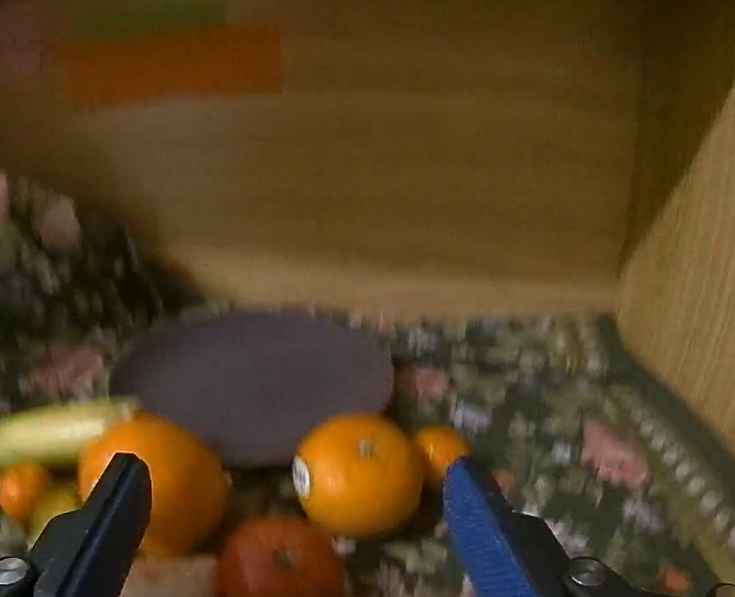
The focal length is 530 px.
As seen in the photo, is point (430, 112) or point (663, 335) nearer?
point (663, 335)

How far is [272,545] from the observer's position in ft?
0.604

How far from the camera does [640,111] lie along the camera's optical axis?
0.407 m

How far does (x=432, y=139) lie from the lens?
436 millimetres

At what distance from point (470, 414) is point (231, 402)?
16.2cm

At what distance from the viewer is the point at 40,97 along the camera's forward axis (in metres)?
0.423

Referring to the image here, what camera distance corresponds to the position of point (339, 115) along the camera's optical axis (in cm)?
43.2

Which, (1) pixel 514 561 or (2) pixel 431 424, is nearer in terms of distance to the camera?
(1) pixel 514 561

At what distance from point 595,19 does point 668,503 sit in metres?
0.374

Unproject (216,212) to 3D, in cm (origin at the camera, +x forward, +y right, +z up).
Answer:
(46.7, -13.5, 7.9)

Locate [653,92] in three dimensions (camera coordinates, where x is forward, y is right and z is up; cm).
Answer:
(37.9, 24.4, 17.3)

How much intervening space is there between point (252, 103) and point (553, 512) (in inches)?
15.05

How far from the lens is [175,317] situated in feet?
1.486

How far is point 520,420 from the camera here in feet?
1.147

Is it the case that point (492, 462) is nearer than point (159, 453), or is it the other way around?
point (159, 453)

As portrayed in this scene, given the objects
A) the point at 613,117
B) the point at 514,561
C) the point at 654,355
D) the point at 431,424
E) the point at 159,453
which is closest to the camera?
the point at 514,561

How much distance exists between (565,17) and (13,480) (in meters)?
0.510

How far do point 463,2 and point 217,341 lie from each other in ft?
1.126

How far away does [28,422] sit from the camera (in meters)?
0.248

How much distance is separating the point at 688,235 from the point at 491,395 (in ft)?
0.623

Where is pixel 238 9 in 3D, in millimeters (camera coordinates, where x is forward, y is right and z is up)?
(396, -101, 246)

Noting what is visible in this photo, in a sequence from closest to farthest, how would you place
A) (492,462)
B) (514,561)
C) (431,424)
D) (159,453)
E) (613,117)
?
1. (514,561)
2. (159,453)
3. (492,462)
4. (431,424)
5. (613,117)

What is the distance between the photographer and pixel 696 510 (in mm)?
268
